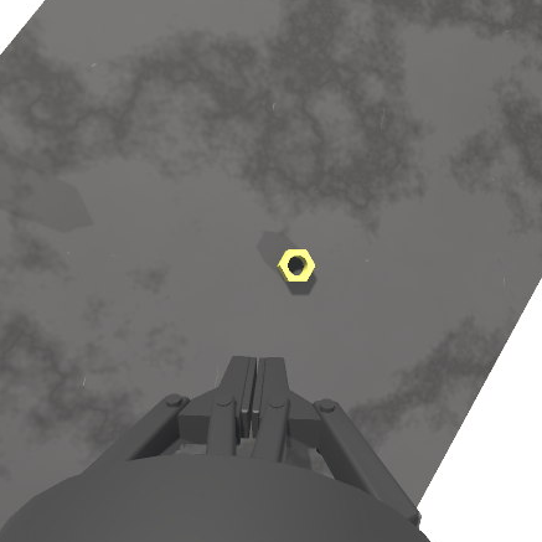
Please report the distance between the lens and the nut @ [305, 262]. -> The nut @ [305, 262] sits 201mm from the camera.
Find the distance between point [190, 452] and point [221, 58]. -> The straight-line distance between point [190, 452] and point [221, 58] is 201mm.
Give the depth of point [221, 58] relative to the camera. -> In camera coordinates, point [221, 58] has a depth of 206mm.
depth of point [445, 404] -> Looking through the camera, point [445, 404] is about 216mm away.
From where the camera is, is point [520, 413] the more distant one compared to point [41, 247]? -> Yes.
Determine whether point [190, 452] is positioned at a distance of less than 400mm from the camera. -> Yes.
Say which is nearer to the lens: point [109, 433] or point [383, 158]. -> Weighing point [109, 433] against point [383, 158] for camera distance, the nearer is point [109, 433].
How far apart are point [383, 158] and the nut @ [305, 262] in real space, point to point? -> A string stretched from point [383, 158] to the nut @ [305, 262] would measure 76mm.
